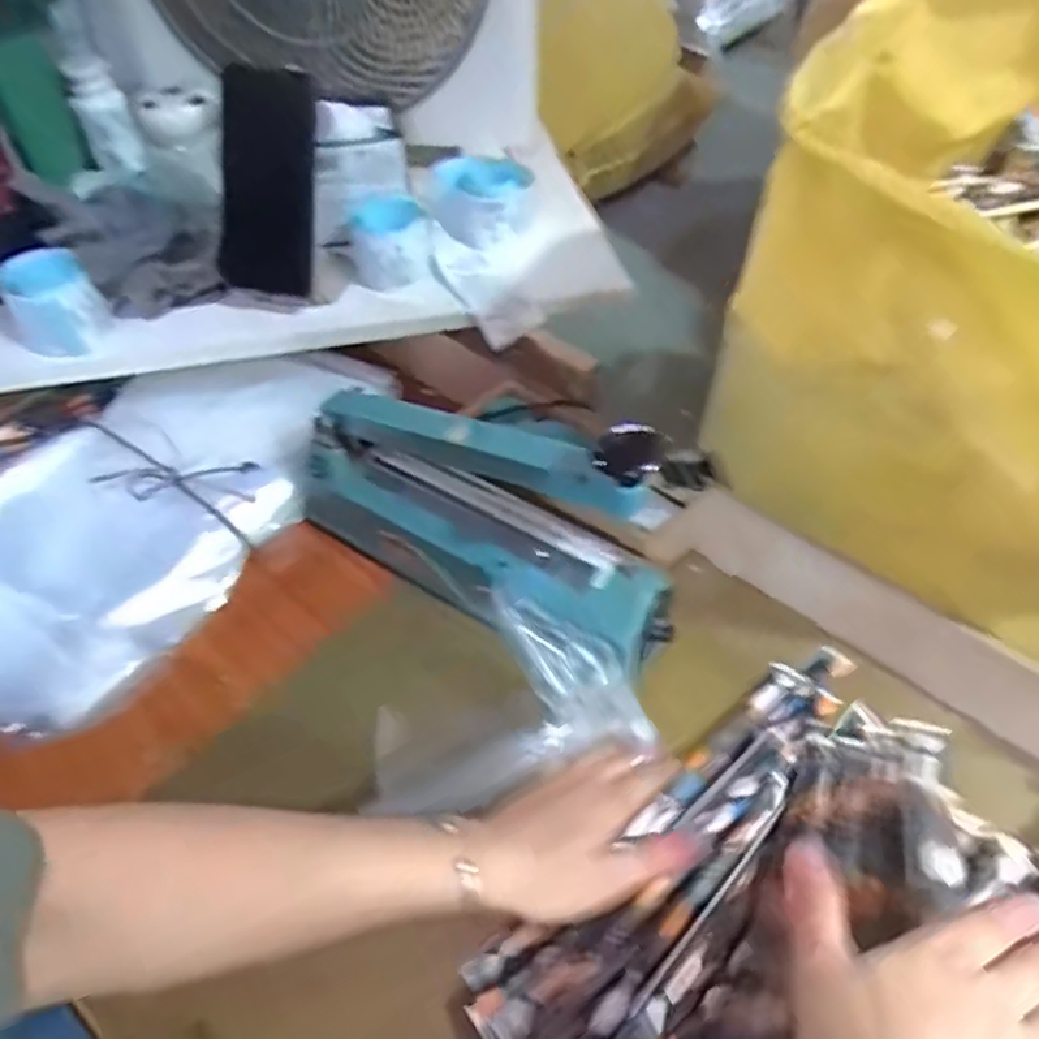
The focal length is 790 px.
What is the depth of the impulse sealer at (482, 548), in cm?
54.6
